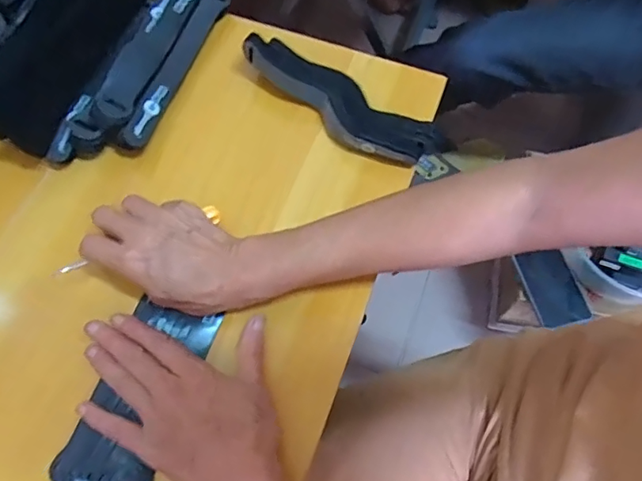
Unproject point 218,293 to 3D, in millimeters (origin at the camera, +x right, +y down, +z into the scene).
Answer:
(-74, 38, 363)

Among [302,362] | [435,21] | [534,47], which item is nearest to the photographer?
[302,362]

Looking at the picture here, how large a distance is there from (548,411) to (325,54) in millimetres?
389

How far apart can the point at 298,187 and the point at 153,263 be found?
195 millimetres

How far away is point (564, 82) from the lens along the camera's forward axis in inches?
28.53

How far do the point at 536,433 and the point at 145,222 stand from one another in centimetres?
33.0

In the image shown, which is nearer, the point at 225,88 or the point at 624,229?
the point at 624,229

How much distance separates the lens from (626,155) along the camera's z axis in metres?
0.268

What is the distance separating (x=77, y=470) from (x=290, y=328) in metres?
0.174

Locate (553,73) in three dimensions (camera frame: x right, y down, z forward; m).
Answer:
(0.333, -0.239, 0.713)

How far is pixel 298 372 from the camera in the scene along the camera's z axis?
1.259 feet

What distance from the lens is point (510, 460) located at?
0.384 m

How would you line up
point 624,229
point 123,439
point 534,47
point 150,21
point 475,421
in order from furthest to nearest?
point 534,47 → point 150,21 → point 475,421 → point 123,439 → point 624,229

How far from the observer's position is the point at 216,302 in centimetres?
36.5

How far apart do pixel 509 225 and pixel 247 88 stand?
0.293m

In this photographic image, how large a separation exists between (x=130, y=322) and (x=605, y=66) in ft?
2.298

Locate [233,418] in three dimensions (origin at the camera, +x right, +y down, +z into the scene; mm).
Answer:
(-57, 117, 327)

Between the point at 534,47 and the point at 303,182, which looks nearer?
the point at 303,182

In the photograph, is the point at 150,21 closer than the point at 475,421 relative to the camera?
No

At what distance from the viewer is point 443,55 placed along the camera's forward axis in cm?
74.7

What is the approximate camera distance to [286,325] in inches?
15.82

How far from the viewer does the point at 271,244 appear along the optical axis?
1.197ft

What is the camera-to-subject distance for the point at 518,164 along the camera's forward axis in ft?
1.055
